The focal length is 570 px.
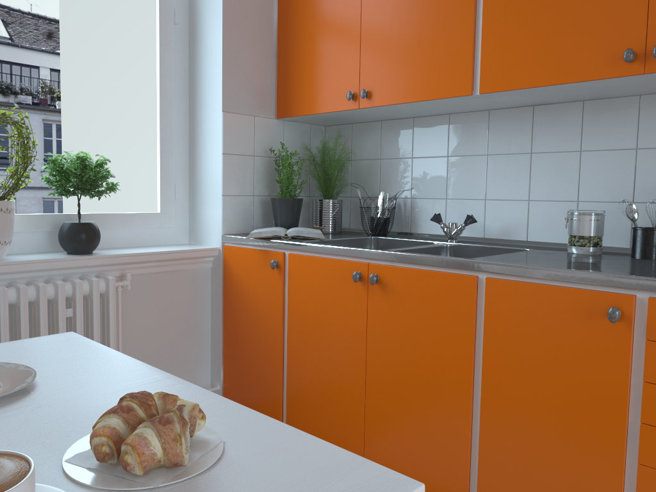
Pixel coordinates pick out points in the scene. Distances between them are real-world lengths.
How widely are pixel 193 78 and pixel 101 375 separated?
206 cm

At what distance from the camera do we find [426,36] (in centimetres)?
214

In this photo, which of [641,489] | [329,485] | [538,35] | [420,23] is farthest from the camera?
[420,23]

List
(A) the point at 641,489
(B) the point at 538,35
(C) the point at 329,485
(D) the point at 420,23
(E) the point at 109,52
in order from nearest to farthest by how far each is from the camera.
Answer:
1. (C) the point at 329,485
2. (A) the point at 641,489
3. (B) the point at 538,35
4. (D) the point at 420,23
5. (E) the point at 109,52

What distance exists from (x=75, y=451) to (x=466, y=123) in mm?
2165

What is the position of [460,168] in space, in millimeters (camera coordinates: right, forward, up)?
(649, 2459, 310)

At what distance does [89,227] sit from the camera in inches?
86.5

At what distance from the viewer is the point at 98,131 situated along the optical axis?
2396 mm

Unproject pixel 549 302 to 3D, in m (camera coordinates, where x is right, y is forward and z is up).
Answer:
(0.65, 1.55, -0.17)

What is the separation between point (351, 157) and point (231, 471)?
7.96ft

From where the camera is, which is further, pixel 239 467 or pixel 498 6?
pixel 498 6

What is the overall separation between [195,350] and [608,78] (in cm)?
196

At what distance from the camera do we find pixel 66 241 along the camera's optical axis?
217 cm

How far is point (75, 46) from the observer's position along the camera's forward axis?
2.30 metres

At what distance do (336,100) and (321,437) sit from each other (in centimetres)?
140

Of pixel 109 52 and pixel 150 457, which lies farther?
pixel 109 52

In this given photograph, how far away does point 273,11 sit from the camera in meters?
2.71

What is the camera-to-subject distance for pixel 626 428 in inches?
56.1

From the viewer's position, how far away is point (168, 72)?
8.52 feet

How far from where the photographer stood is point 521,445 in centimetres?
162

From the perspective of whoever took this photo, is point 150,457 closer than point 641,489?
Yes

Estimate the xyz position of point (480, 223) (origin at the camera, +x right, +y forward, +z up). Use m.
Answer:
(0.72, 2.41, 0.07)

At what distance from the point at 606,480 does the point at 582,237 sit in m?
0.79
